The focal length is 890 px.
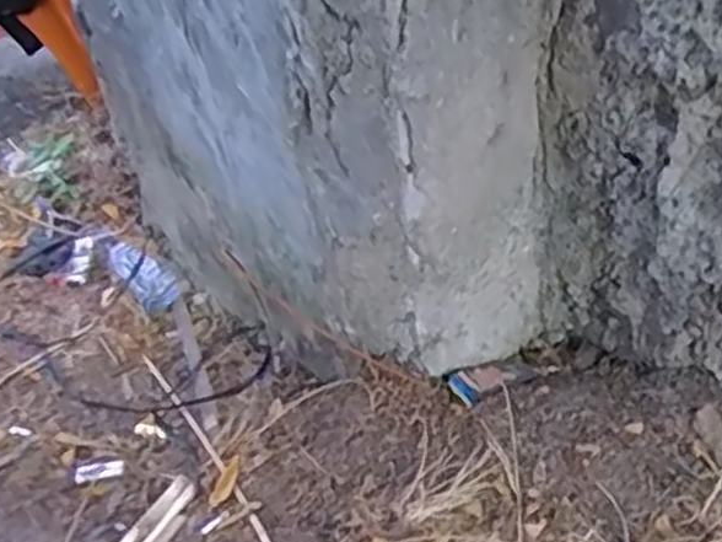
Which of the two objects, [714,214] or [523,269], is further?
[523,269]

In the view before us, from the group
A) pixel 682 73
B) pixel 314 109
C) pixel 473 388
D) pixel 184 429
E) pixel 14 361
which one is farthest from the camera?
pixel 14 361

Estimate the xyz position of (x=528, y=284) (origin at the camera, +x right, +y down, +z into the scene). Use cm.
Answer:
(21.9, 1.8, 113.1)

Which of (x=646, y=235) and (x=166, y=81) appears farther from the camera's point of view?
(x=166, y=81)

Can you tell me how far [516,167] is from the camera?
40.49 inches

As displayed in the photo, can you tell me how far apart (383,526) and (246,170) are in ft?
1.529

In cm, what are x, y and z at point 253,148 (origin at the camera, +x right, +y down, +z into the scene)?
(-12.3, -14.4, 108.0)

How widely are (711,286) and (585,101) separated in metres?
0.246

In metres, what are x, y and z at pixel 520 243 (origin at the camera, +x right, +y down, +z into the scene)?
(0.198, -0.033, 1.080)

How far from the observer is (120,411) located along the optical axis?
4.093ft

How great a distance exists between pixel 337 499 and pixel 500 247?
1.160ft

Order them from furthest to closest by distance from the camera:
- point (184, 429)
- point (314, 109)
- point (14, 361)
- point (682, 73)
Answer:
point (14, 361) > point (184, 429) > point (314, 109) > point (682, 73)

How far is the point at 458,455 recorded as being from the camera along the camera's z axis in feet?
3.258

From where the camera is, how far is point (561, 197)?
1056 millimetres

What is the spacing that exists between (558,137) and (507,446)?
360 millimetres

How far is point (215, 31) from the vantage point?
1.035 meters

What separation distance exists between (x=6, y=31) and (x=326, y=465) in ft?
3.943

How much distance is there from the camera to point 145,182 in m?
1.483

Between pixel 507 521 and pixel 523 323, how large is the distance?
297 mm

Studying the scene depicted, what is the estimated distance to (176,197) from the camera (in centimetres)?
139.8

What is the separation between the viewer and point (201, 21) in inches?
41.50

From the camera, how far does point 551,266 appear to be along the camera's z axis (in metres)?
1.110

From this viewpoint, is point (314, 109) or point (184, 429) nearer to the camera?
point (314, 109)
